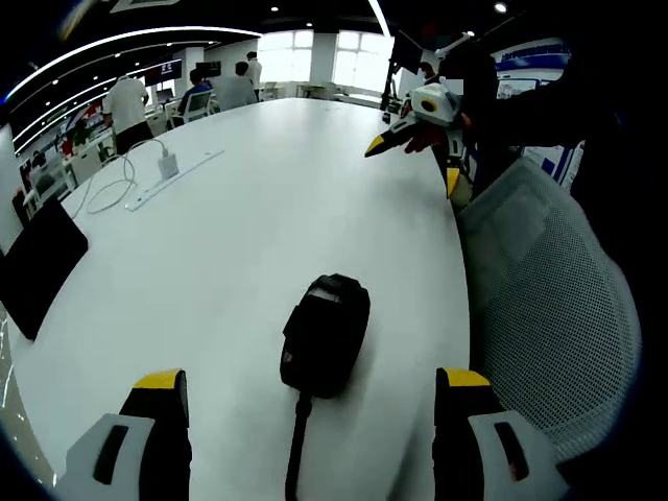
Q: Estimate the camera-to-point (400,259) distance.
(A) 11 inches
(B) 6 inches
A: (A)
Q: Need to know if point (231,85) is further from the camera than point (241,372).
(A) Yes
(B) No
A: (A)
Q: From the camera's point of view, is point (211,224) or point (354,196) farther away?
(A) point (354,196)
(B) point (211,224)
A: (A)
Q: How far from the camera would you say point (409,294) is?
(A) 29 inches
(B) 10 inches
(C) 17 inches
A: (B)
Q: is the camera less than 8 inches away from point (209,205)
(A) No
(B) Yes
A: (A)
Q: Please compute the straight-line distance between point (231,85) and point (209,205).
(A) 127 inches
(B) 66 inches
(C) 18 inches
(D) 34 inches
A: (B)
